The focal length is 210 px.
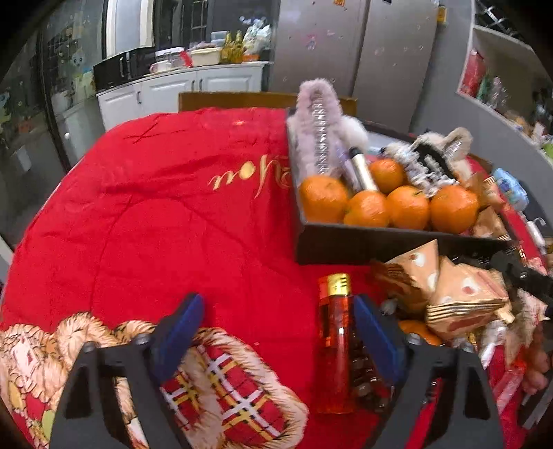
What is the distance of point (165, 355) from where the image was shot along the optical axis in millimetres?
63

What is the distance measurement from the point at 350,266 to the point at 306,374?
0.078m

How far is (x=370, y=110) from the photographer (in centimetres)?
96.7

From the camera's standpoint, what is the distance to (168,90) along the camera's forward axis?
1.074 metres

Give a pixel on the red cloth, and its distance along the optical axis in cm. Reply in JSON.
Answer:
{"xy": [173, 225], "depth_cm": 15.0}

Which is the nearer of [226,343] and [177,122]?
[226,343]

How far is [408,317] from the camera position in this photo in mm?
102

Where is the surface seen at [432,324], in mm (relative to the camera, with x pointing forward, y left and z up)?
(74, -73, -41)

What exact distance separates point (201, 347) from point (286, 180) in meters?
0.154

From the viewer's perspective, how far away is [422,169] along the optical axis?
6.04 inches

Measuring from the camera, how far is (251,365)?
3.70 inches

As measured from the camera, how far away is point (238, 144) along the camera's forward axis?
23.7cm

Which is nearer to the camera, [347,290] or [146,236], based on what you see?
[347,290]

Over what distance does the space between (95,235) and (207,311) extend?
128mm

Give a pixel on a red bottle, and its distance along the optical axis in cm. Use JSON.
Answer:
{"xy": [333, 345], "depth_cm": 9.9}

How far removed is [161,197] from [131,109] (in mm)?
1636

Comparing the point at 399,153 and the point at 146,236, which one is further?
the point at 399,153

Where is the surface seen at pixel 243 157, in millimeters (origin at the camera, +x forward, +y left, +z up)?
(211, 35, 85)

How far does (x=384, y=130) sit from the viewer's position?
10.13 inches
